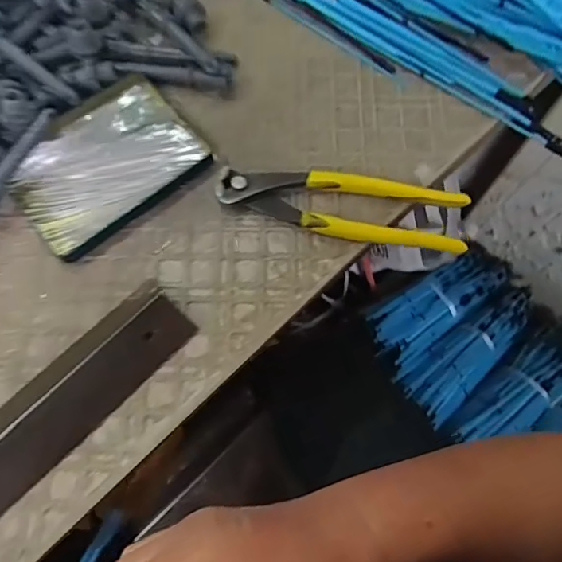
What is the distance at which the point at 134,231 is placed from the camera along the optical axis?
31.6 cm

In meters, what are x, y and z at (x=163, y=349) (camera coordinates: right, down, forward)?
(-0.071, 0.042, 0.284)

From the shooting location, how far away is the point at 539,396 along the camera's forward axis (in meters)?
0.850

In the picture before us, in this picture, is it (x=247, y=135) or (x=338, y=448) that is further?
(x=338, y=448)

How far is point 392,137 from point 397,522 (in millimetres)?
252

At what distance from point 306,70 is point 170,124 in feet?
0.374

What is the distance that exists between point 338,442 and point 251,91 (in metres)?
0.765

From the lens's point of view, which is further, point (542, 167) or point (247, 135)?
point (542, 167)

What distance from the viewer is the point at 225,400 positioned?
39.76 inches

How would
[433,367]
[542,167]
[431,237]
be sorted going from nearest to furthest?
[431,237] < [542,167] < [433,367]

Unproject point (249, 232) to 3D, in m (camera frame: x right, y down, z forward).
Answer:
(-0.021, -0.033, 0.317)

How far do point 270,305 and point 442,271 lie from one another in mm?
763

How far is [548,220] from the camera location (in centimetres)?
84.6

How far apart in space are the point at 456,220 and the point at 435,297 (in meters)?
0.178

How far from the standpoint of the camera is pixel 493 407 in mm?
866

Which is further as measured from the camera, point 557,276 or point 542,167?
point 557,276

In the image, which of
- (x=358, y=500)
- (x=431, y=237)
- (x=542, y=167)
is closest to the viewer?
(x=358, y=500)

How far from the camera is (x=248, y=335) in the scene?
0.971ft

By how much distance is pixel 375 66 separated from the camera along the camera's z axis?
0.366 metres

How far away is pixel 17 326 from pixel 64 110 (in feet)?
0.508

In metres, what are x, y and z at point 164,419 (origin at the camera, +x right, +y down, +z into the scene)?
(-0.069, 0.082, 0.278)

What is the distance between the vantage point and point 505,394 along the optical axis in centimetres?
86.9

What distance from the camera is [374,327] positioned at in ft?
2.832
